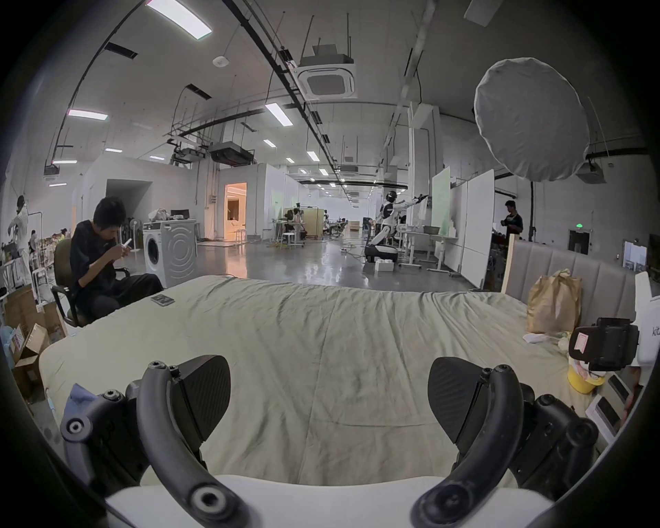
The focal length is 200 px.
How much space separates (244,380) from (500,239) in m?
4.22

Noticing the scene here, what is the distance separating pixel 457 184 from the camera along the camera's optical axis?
3.22 meters

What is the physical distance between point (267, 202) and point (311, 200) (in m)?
1.75

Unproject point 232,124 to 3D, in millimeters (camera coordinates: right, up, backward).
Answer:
(-3488, 5038, -5285)

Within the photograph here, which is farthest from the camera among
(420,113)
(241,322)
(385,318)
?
(420,113)

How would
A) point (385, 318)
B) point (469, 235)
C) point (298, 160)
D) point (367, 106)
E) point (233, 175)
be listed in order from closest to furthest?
point (385, 318) < point (469, 235) < point (367, 106) < point (233, 175) < point (298, 160)

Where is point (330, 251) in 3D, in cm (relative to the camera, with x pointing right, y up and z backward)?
(1.9, 37.5, -529.6)

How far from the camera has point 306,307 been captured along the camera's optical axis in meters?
0.77

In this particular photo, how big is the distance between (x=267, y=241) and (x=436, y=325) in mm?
6513

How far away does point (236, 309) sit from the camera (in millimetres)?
699

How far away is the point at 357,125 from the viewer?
5.85 m

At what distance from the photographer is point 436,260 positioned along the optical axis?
4.60 meters

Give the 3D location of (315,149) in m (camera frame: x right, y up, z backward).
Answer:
(-0.589, 4.527, -6.789)

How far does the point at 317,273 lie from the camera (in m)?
3.33

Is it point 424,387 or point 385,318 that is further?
point 385,318

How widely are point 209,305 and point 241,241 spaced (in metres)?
6.38

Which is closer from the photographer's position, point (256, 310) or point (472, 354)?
point (472, 354)

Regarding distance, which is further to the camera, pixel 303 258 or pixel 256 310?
pixel 303 258

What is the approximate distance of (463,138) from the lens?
492.0 cm

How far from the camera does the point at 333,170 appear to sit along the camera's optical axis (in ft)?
23.55

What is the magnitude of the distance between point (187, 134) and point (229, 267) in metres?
5.13

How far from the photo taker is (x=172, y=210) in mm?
5241

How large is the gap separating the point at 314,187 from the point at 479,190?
6.12 meters
